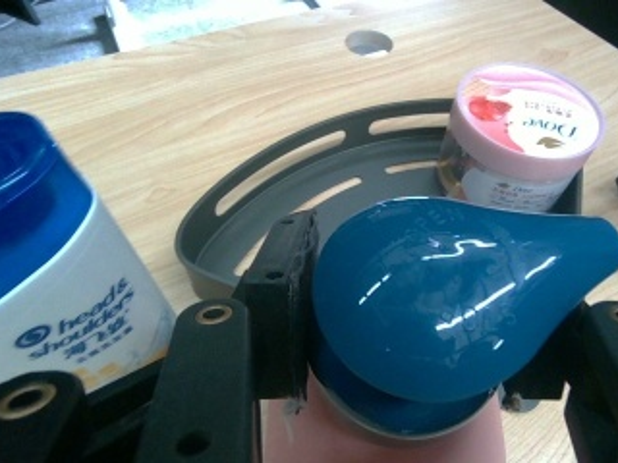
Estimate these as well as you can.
Operator: Give the depth of the glossy teal teardrop-shaped cap relative to the camera.
Robot: 2.8in
Operator: Give the depth of the pink lid relative to the camera.
Robot: 10.4in
Operator: Give the depth of the blue-and-white shampoo bottle at pixel column 35, row 261 relative to the camera.
Robot: 4.1in
Operator: Give the depth of the pinkish bottle at pixel column 383, row 442 relative to the camera.
Robot: 3.5in
Operator: Would the pink lid go between two walls 6in apart?
Robot: Yep
